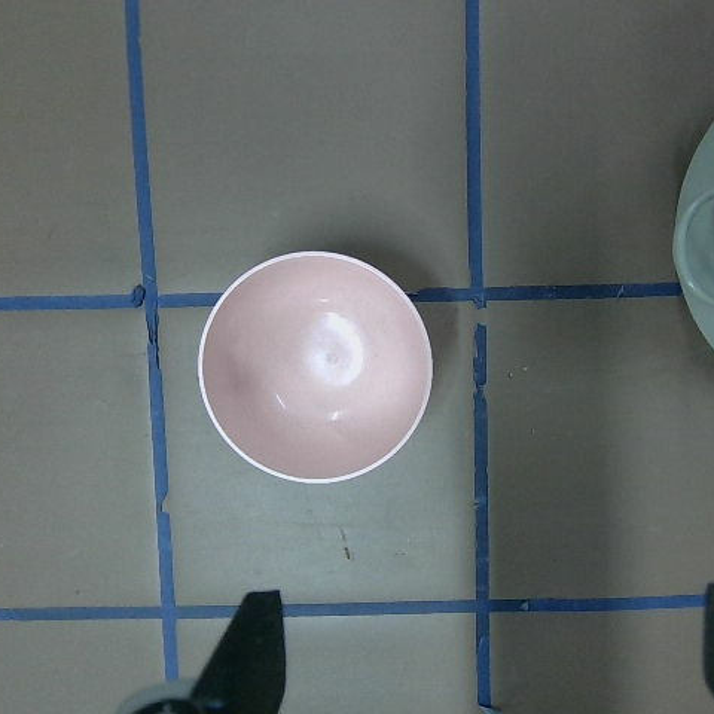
### Planning a pinch grasp on the pink bowl: how wide is it? Use m.
0.146

### depth from camera for the pink bowl
Use m.
0.501

